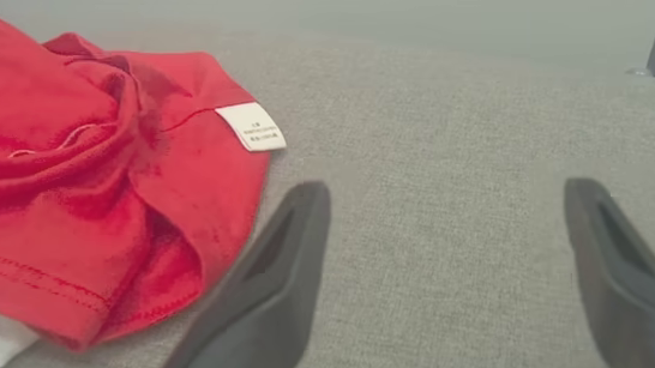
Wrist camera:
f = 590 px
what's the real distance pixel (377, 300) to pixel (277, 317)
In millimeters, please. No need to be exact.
160

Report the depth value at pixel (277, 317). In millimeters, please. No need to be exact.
83

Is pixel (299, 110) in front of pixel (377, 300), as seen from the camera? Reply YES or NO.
NO

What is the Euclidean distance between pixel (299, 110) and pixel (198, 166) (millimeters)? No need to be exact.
88

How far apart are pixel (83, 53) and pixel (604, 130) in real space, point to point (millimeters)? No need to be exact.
284

